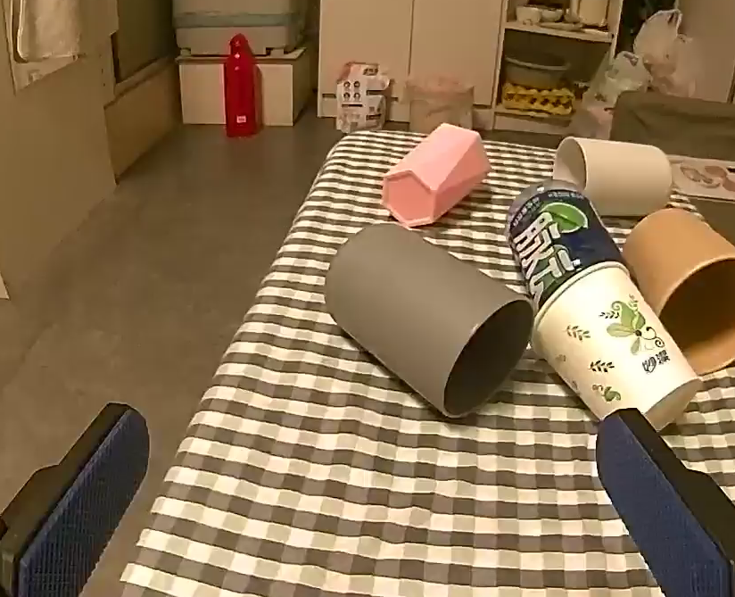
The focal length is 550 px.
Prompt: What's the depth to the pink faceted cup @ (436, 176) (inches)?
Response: 16.4 in

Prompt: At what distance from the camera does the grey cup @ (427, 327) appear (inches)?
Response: 10.0 in

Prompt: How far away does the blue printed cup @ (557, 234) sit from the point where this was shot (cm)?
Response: 32.1 cm

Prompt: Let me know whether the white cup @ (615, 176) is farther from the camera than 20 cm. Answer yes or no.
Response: Yes

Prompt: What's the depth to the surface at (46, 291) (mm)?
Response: 1146 mm

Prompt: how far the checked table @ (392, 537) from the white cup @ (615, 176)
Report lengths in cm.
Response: 35.9 cm

